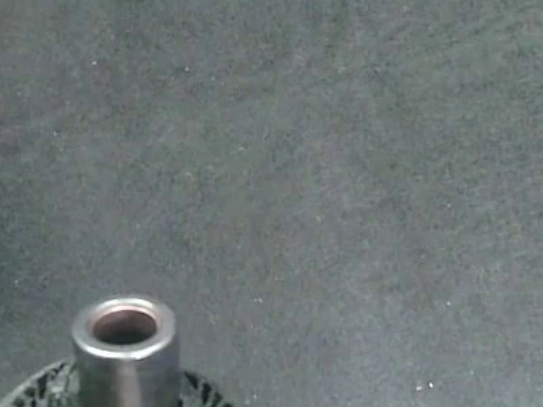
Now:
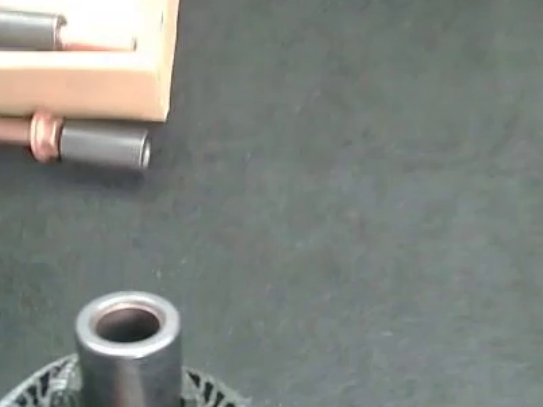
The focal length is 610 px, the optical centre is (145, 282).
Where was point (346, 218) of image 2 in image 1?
[182, 180]
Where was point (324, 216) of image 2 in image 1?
[157, 184]
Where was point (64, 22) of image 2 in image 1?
out of view
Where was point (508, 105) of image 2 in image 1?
out of view
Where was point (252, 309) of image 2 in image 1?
hidden
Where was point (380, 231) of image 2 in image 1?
[222, 184]
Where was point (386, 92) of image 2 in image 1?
[190, 11]
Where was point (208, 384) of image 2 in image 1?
on the gripper
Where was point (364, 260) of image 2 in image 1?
[213, 224]
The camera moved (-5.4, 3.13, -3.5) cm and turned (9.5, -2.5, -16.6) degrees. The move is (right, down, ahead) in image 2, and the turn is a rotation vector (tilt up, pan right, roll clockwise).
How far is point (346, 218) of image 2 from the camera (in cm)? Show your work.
Match in image 1: (182, 180)
Lens distortion: small
Corrected for the turn = (182, 180) rotated by (-9.5, 2.5, 16.6) degrees = (221, 299)
Disparity in x = 221 − 346 = -125 px
Pixels from centre = 221 − 145 = 76 px
Depth = (focal length × move right − pixels from centre × move ahead) ÷ disparity = (610 × (-5.4) − 76 × (-3.5)) ÷ (-125) = (-3294 − (-266)) ÷ (-125) = -3028 ÷ (-125) = 24.2 cm
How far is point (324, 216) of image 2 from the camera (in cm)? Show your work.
Match in image 1: (157, 184)
Lens distortion: small
Corrected for the turn = (157, 184) rotated by (-9.5, 2.5, 16.6) degrees = (196, 296)
Disparity in x = 196 − 324 = -128 px
Pixels from centre = 196 − 145 = 51 px
Depth = (focal length × move right − pixels from centre × move ahead) ÷ disparity = (610 × (-5.4) − 51 × (-3.5)) ÷ (-128) = (-3294 − (-178.5)) ÷ (-128) = -3115.5 ÷ (-128) = 24.3 cm
